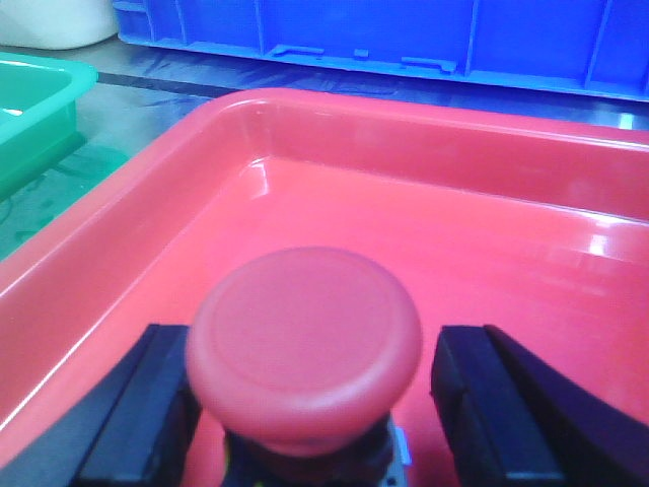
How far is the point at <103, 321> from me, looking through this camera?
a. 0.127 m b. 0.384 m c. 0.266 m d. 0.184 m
d.

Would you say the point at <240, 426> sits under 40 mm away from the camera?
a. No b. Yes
a.

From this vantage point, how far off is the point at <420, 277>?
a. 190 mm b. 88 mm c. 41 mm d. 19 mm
a.

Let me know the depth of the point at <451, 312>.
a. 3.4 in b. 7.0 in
b.

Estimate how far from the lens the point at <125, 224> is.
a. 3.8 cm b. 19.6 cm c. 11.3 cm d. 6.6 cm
b.

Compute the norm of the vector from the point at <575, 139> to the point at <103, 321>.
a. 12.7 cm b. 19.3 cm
b.

